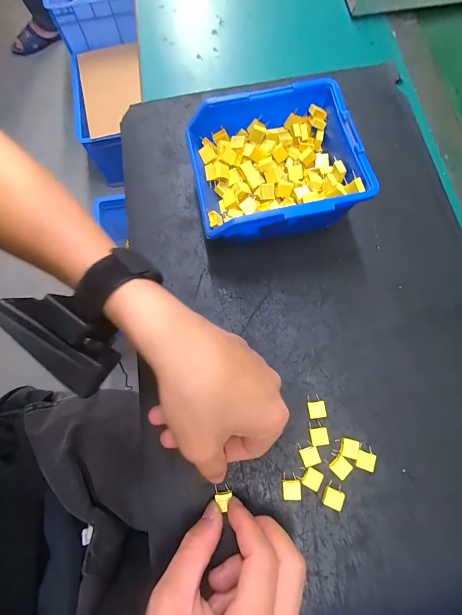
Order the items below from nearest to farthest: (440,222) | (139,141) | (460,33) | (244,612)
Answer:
(244,612)
(440,222)
(139,141)
(460,33)

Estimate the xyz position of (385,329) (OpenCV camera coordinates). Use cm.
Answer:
(13.3, 1.9, 26.3)

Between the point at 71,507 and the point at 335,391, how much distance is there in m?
0.319

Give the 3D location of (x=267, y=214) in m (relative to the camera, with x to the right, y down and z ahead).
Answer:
(0.027, -0.069, 0.224)

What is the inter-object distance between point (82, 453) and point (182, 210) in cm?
30.0

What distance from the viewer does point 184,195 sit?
30.6 cm

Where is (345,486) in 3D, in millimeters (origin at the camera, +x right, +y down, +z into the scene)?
(87, 136, 232)

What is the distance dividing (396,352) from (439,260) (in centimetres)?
10.0

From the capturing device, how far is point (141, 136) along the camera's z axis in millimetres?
335

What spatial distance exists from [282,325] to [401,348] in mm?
101

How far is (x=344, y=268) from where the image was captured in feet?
0.919

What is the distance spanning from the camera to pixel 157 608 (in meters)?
0.179

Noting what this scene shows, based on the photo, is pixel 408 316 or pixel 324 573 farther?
pixel 408 316

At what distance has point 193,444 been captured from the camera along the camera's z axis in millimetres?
178

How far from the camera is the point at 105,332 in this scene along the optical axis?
0.585 feet

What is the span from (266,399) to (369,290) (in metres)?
0.148

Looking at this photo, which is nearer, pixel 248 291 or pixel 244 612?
pixel 244 612

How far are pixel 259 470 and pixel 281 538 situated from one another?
46mm

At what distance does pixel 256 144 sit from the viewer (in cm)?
27.8

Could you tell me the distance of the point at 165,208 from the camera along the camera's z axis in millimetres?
303

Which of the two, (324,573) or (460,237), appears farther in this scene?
(460,237)

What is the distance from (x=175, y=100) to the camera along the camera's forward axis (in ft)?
1.081

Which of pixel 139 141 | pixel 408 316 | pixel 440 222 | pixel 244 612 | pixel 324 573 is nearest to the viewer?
pixel 244 612
